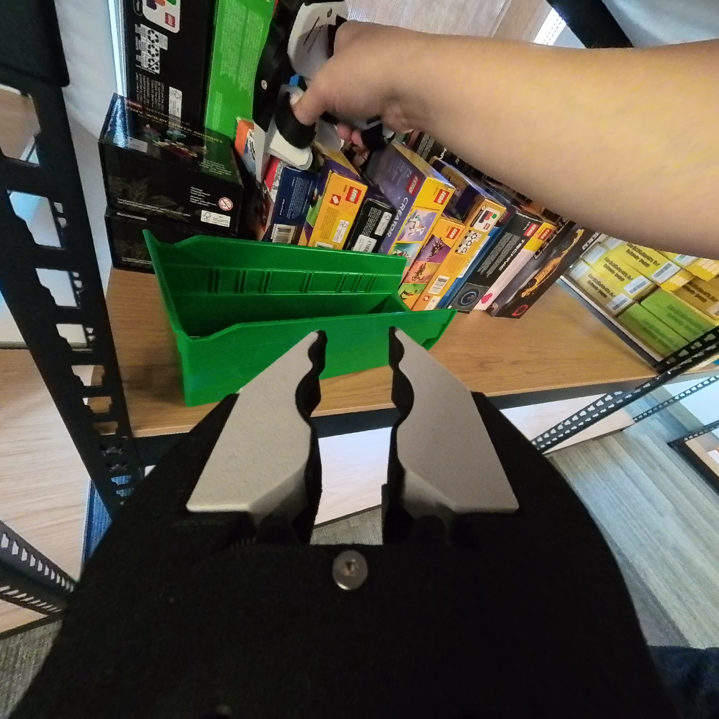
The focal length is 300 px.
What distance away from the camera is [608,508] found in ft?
4.629

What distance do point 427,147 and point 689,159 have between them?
427 millimetres

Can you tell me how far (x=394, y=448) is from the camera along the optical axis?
0.251ft

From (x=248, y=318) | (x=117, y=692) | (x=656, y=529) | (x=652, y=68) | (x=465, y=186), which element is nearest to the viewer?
(x=117, y=692)

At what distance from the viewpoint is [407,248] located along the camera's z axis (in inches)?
15.38

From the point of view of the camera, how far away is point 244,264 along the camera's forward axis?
272mm

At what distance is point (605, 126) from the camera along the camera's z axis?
152 mm

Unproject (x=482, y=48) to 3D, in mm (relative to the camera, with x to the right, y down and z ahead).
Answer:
(69, -175, 170)

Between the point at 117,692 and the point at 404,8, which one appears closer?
the point at 117,692

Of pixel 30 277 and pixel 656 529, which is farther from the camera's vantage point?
pixel 656 529

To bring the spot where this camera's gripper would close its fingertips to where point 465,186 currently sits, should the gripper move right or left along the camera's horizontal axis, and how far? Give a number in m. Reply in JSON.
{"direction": "right", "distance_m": 0.141}

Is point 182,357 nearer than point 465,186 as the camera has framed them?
Yes

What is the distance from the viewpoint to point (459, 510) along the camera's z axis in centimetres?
6.3

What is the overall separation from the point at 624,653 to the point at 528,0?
0.974 metres

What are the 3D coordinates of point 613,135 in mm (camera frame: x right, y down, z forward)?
(128, -113, 152)

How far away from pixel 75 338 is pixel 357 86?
91.7 cm

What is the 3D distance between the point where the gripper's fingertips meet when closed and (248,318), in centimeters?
20.1

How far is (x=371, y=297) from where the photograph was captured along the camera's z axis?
1.303 feet

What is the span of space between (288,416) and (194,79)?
0.437 m

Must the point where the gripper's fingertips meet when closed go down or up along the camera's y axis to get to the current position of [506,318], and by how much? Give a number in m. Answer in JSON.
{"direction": "up", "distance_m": 0.074}

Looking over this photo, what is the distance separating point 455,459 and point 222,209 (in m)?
0.341

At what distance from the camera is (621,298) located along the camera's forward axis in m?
1.072

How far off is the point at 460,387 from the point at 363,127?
275 millimetres

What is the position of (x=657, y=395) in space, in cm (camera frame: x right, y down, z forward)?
(254.6, 30.9, 257.9)

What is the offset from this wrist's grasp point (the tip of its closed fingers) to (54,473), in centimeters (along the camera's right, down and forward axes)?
(-63.5, 25.2, 47.5)

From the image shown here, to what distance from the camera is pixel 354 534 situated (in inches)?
34.68

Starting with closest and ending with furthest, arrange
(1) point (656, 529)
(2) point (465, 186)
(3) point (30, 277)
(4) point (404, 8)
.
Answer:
1. (3) point (30, 277)
2. (2) point (465, 186)
3. (4) point (404, 8)
4. (1) point (656, 529)
